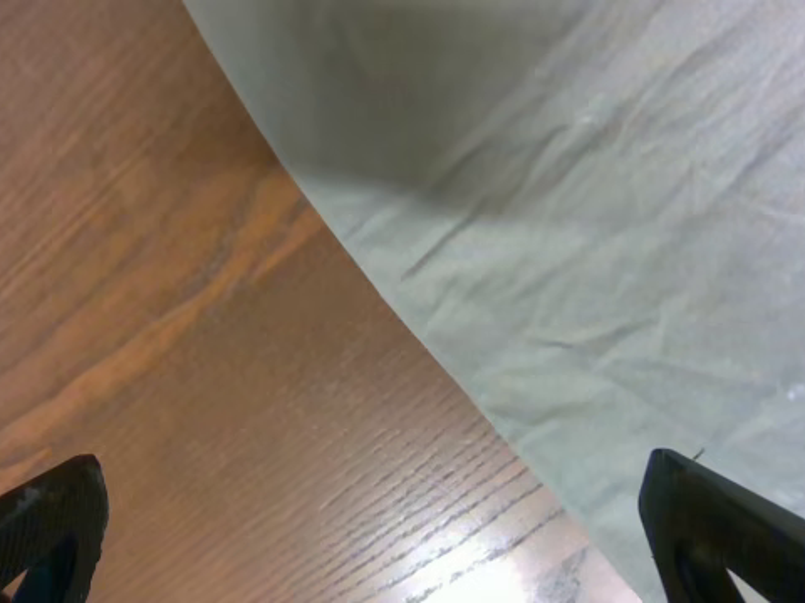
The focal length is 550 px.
If the gripper moves 30cm in the direction it points, is it still short of the grey cloth @ [602, 175], or not?
no
In the gripper's camera frame: up or down to point at the grey cloth @ [602, 175]?
up
distance left right from fingers to the grey cloth @ [602, 175]? [centimetres] A rough figure will do.
9 right
